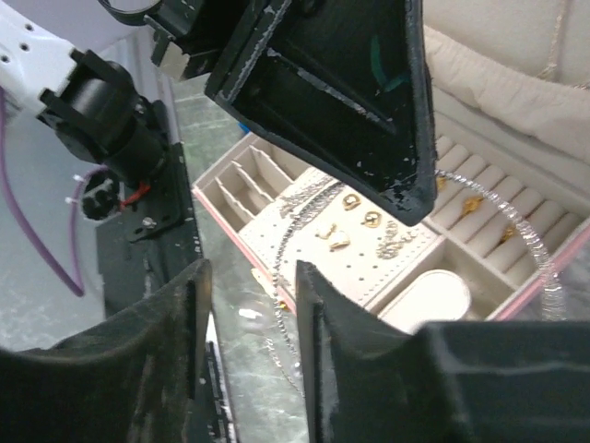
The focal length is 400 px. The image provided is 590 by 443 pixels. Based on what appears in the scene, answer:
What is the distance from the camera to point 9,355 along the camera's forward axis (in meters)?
0.039

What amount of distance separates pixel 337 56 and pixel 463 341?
10.5 centimetres

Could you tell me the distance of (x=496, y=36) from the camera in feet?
0.798

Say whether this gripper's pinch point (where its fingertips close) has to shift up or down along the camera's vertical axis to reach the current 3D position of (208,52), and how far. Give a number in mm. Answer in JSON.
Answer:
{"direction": "up", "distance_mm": 66}

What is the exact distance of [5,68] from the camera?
306 mm

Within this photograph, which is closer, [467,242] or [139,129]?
[467,242]

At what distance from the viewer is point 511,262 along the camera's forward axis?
0.246 metres

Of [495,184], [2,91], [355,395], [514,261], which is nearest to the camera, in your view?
[355,395]

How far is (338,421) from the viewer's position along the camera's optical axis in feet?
0.248

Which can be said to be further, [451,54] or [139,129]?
[139,129]

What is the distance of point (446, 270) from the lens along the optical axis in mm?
263

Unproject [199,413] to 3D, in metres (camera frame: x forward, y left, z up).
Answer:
(0.330, 0.080, -0.161)

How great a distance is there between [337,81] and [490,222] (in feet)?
0.591

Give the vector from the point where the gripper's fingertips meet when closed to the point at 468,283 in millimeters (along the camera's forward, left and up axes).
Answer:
(105, -122, -20)

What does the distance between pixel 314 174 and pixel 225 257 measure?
13.9 cm

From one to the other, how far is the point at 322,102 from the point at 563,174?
193mm

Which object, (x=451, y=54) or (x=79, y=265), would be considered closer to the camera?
(x=451, y=54)

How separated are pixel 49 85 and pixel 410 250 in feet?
1.050

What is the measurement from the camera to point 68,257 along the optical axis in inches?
17.79

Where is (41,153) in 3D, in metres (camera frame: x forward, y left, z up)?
(0.562, 0.373, 0.100)

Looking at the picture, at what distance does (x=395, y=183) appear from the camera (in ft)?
0.454

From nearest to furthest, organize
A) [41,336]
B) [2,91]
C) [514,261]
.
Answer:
[514,261]
[2,91]
[41,336]

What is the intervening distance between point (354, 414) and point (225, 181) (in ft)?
0.955

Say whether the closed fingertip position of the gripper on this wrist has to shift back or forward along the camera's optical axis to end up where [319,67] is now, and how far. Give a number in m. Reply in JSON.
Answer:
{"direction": "back", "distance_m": 0.025}

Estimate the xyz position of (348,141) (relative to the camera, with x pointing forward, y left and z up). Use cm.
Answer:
(13.4, -1.7, 2.6)

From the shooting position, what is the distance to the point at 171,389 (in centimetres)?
9.8

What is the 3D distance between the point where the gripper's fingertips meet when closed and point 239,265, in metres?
0.238
